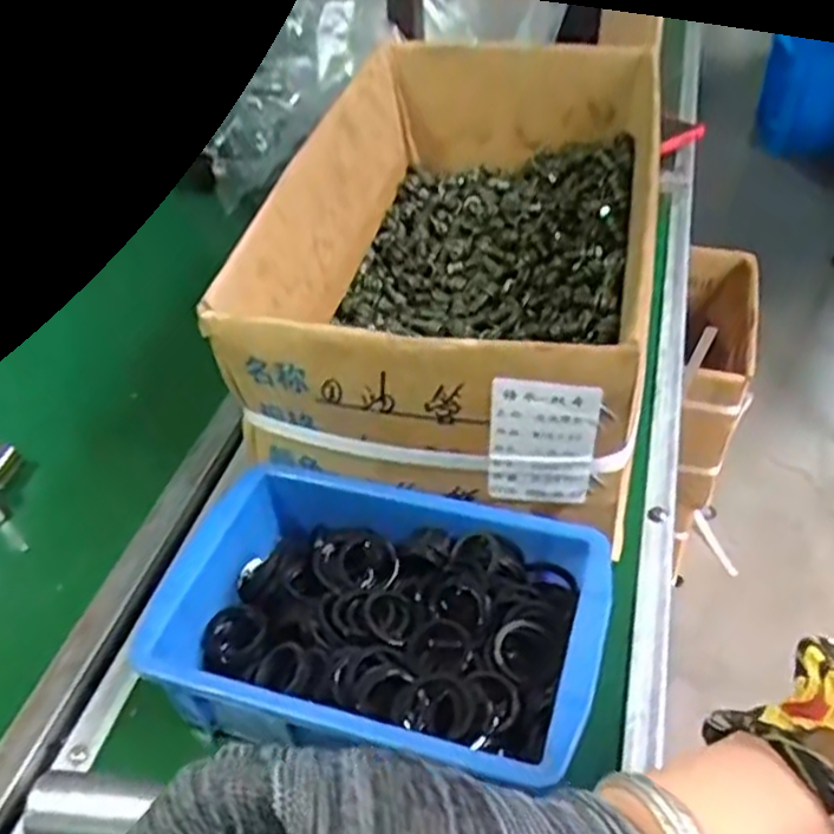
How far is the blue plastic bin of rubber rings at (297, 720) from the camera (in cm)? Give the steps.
Endpoints: (158, 588), (601, 668)
Real span ~ 22.5 cm
Apparent span = sqrt((601 - 158)**2 + (668 - 588)**2) = 450 px
Focal length ~ 850 px
Depth = focal length * real span / apparent span = 850 * 22.5 / 450 = 42.5 cm
